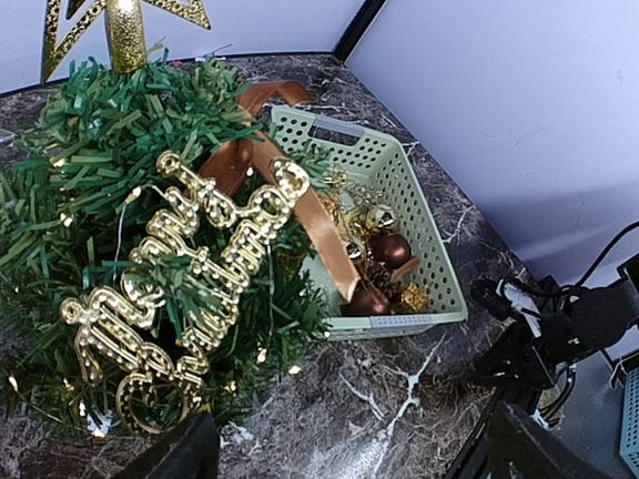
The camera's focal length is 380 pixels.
Counting the dark red ball located at (393, 251) and the brown ribbon bow located at (227, 165), how many lie further right in the image than the brown ribbon bow located at (227, 165): one or none? -> one
If the brown ribbon bow located at (227, 165) drifted to the right in the image and the dark red ball located at (393, 251) didn't move, would the two get closer horizontally? -> yes
If the rule is 'grab the brown ribbon bow located at (227, 165) unless it is closer to the camera than the dark red ball located at (393, 251)', should the brown ribbon bow located at (227, 165) be grabbed? -> no
